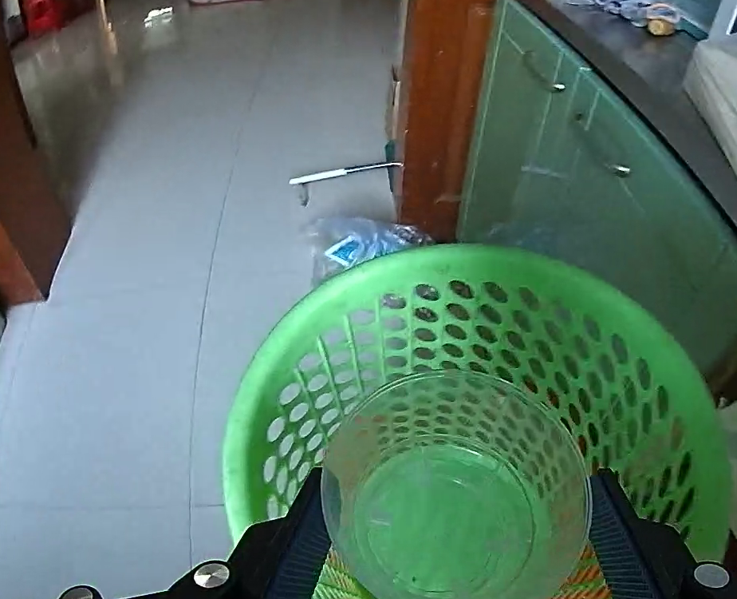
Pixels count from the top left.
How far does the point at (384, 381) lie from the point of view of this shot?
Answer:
Roughly 0.351 metres.
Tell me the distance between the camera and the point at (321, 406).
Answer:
Roughly 0.310 metres.
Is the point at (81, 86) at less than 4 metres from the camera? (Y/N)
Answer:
Y.
